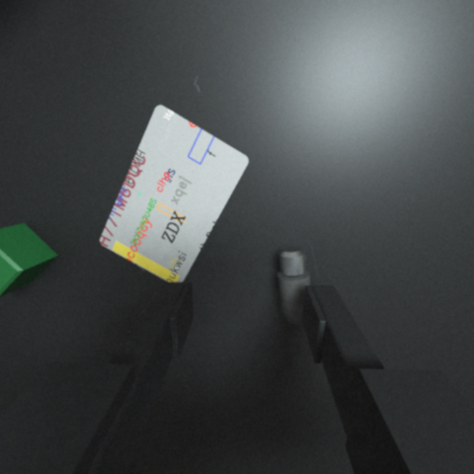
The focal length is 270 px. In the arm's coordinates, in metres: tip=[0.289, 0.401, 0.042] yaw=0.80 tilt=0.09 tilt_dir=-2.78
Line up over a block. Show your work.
Block: pixel (7, 259)
Spot straight below the gripper: (252, 278)
Offset right in the image ≈ -0.124 m
Offset up in the image ≈ 0.015 m
Image right, in the arm's axes = (cos(yaw), sin(yaw)) = (cos(0.80), sin(0.80)) = (0.697, 0.717)
Image up, in the arm's axes = (-sin(yaw), cos(yaw)) = (-0.717, 0.697)
Move = offset right × image right + offset up × image up = -0.124 × (0.697, 0.717) + 0.015 × (-0.717, 0.697) = (-0.097, -0.078) m
New position = tip + move = (0.289, 0.401) + (-0.097, -0.078) = (0.192, 0.323) m
Distance to move = √((-0.097)² + (-0.078)²) = 0.124 m
Already lined up (within 0.02 m)? 0.124 ≥ 0.02, so no
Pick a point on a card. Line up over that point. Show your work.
Card: pixel (172, 196)
Spot straight below the gripper: (252, 278)
Offset right in the image ≈ -0.045 m
Offset up in the image ≈ 0.047 m
Image right, in the arm's axes = (cos(yaw), sin(yaw)) = (cos(0.80), sin(0.80)) = (0.697, 0.717)
Image up, in the arm's axes = (-sin(yaw), cos(yaw)) = (-0.717, 0.697)
Move = offset right × image right + offset up × image up = -0.045 × (0.697, 0.717) + 0.047 × (-0.717, 0.697) = (-0.065, 0.000) m
New position = tip + move = (0.289, 0.401) + (-0.065, 0.000) = (0.224, 0.401) m
Distance to move = √((-0.065)² + 0.000²) = 0.065 m
Already lined up (within 0.02 m)? 0.065 ≥ 0.02, so no
